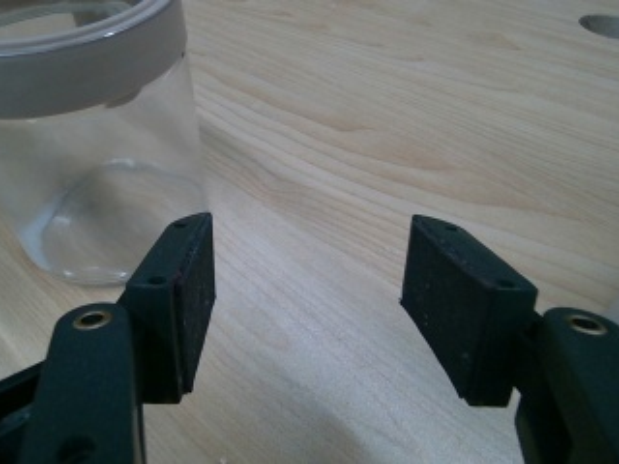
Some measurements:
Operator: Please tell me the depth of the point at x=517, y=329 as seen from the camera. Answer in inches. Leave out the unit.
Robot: 2.9
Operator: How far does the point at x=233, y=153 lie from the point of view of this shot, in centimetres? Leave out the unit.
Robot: 21.4
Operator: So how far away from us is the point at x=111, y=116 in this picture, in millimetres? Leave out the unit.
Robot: 105
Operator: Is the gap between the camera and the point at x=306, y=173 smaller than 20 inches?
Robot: yes
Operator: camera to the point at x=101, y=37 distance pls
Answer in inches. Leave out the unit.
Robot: 3.6
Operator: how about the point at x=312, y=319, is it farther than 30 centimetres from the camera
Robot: no
